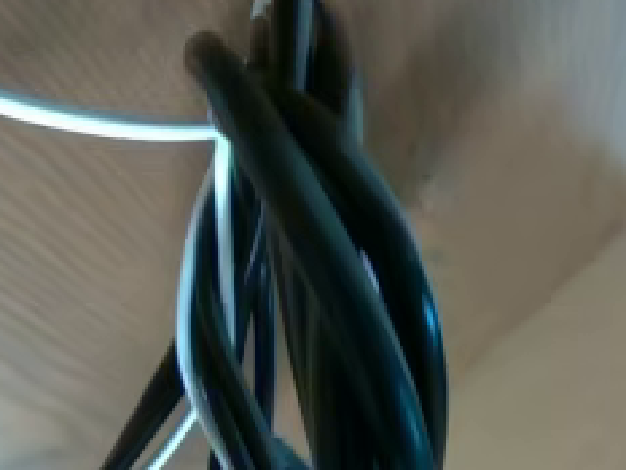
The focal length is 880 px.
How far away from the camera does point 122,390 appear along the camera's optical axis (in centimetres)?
41.8

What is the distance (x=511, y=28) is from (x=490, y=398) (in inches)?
23.50

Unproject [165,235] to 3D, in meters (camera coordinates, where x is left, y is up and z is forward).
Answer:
(0.057, 0.000, 0.347)

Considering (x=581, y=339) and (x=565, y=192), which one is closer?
(x=565, y=192)

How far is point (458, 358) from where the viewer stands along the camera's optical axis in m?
0.874

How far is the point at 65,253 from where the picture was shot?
313 millimetres

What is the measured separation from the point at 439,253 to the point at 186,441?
206 millimetres

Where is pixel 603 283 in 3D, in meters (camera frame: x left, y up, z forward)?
(-0.326, -0.054, 0.954)

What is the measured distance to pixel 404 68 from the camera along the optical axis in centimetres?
37.9

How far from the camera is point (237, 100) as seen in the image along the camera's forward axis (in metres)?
0.092

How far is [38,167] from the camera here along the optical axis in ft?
0.900

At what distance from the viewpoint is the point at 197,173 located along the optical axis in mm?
333

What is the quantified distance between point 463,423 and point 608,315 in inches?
7.88

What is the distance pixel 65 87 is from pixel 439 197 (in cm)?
29.7

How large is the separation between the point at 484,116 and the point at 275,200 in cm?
40.8

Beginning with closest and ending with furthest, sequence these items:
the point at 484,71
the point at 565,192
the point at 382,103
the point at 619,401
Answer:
the point at 382,103
the point at 484,71
the point at 565,192
the point at 619,401

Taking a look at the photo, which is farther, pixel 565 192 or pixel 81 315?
pixel 565 192

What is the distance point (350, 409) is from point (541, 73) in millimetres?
440

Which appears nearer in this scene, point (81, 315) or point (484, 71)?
point (81, 315)

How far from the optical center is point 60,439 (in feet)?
1.352

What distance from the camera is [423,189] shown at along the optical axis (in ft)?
1.615

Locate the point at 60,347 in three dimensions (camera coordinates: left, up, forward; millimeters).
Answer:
(100, -45, 356)

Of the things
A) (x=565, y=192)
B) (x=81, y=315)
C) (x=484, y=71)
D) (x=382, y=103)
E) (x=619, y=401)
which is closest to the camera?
(x=81, y=315)
